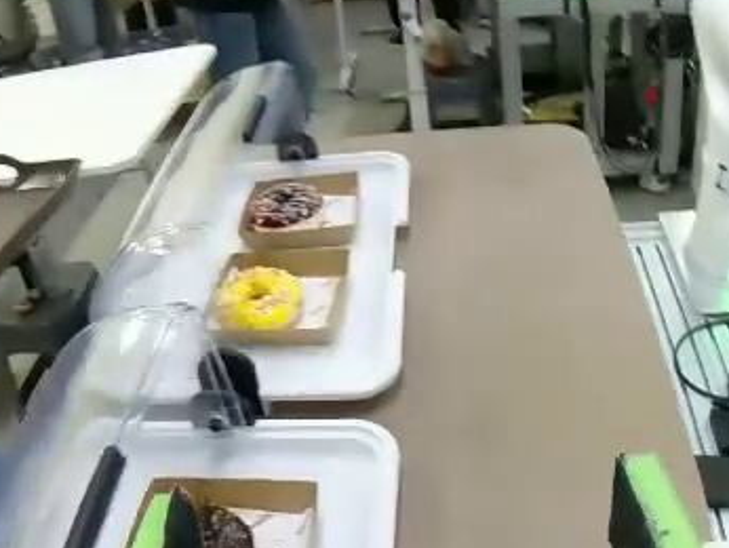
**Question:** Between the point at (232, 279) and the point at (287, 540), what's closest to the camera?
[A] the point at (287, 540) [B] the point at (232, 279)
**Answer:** A

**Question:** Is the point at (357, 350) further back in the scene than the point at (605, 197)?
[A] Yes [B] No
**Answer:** B

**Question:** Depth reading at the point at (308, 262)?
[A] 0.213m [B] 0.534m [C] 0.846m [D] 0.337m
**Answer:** C

